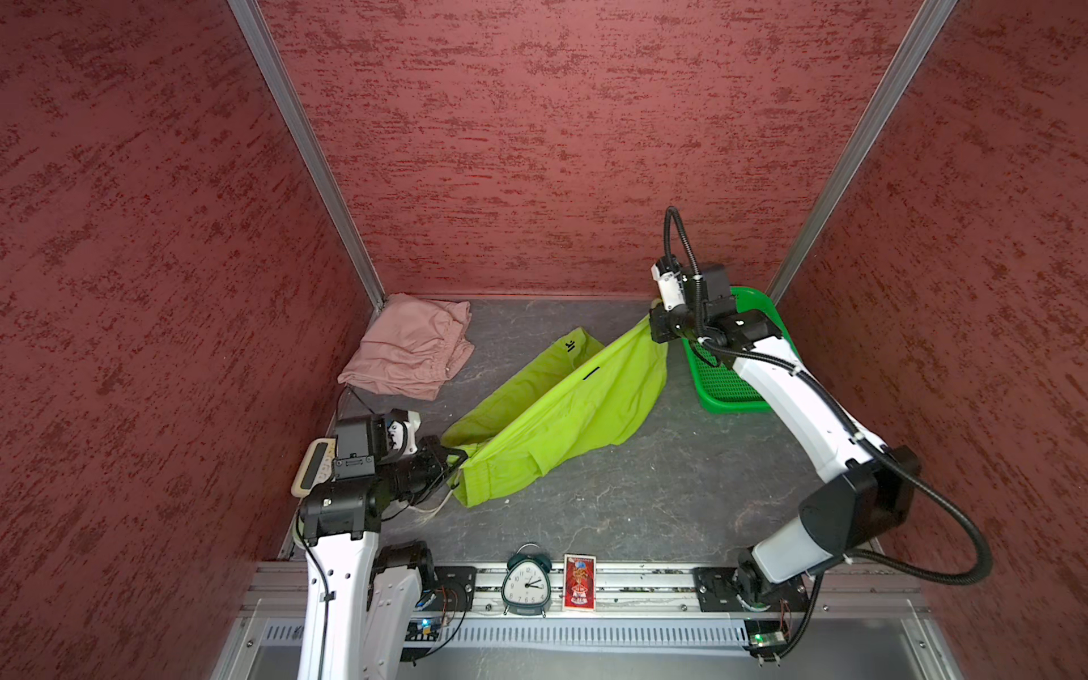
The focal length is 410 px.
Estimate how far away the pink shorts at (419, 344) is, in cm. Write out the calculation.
Actual size ~ 30.0 cm
Opposite edges: (365, 335), (473, 354)
Size in the image = sqrt((473 - 365)**2 + (354 - 335)**2) = 110 px
Depth = focal length * actual size / size in the image = 410 * 30.0 / 110 = 111.8 cm
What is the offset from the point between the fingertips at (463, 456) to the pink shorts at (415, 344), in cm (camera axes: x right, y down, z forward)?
-21.1, -19.1, 36.4
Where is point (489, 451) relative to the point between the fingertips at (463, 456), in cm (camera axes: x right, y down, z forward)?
4.9, -1.2, -1.6
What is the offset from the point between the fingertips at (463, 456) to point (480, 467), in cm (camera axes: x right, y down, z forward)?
1.9, 4.0, 6.6
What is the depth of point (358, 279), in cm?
117.3
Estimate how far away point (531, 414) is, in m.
0.73
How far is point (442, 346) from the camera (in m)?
1.07
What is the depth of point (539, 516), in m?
0.84
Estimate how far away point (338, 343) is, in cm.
105.8
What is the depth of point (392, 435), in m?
0.65
